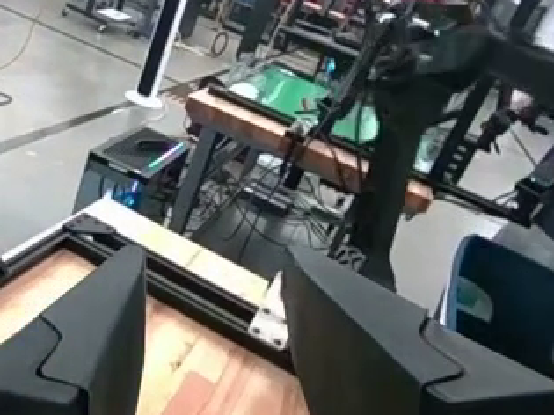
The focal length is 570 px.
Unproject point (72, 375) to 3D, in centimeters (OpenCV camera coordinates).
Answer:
(-2.2, 1.8, 5.8)

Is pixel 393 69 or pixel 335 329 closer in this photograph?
pixel 335 329

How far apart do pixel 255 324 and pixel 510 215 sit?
128.6 cm

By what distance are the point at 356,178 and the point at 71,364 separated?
1703mm

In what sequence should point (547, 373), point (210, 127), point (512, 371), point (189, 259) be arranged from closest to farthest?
point (512, 371)
point (547, 373)
point (189, 259)
point (210, 127)

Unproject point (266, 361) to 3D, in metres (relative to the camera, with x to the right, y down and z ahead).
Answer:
(-0.018, 0.198, 0.759)

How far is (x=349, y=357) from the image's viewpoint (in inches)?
3.17

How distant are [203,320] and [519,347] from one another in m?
0.366

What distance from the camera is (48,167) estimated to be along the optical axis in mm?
2849

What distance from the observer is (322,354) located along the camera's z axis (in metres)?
0.089

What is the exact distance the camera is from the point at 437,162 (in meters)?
2.006

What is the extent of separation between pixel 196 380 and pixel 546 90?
0.468 m

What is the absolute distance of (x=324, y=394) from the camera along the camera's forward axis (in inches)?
3.53

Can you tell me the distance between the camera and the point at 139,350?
0.298ft

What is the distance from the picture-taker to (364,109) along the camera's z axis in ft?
6.984

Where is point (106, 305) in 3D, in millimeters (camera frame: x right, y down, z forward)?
(-23, 13, 76)

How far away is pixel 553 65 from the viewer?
54.4 cm

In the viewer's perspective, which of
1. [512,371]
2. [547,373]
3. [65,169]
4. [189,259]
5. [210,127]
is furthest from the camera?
[65,169]

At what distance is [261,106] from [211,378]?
1382mm

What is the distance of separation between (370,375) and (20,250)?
72.6 cm

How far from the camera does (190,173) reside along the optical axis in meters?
1.899

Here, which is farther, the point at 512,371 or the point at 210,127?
the point at 210,127

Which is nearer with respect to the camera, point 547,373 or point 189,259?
point 547,373
